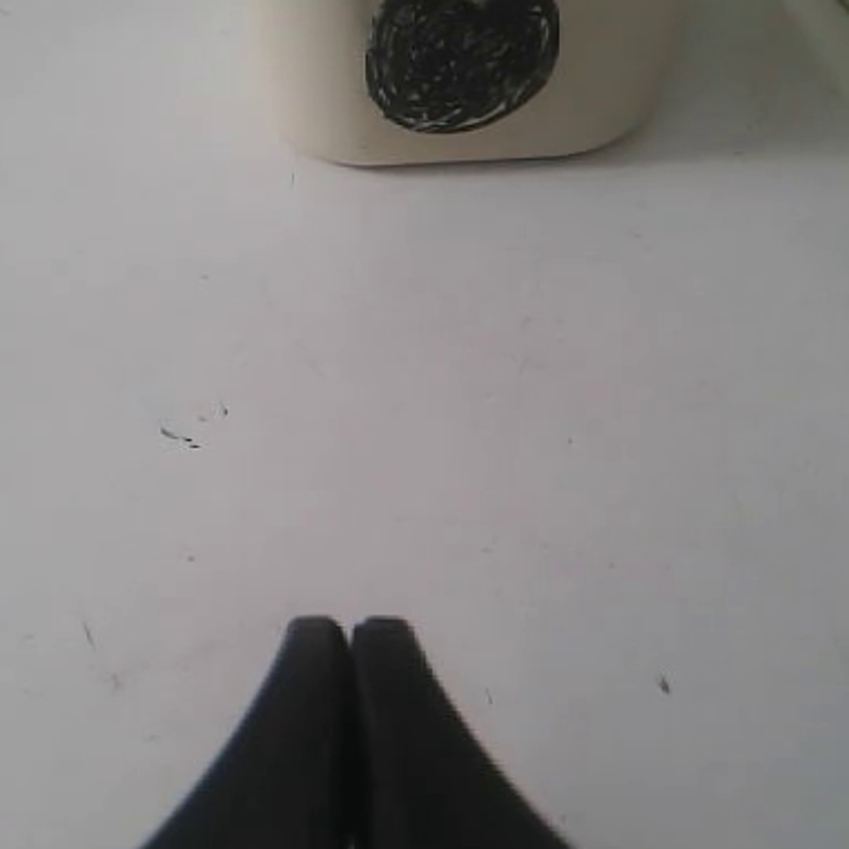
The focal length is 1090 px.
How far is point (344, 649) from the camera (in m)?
0.11
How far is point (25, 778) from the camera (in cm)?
24.5
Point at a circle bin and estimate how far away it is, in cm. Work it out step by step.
Location: (471, 54)
Edges: (259, 42), (674, 42)
Apparent size = 674 - 259 = 415 px
Real size ~ 15.3 cm
Distance from the camera = focal length * real size / apparent size = 1090 * 15.3 / 415 = 40.2 cm
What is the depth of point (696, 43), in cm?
49.3
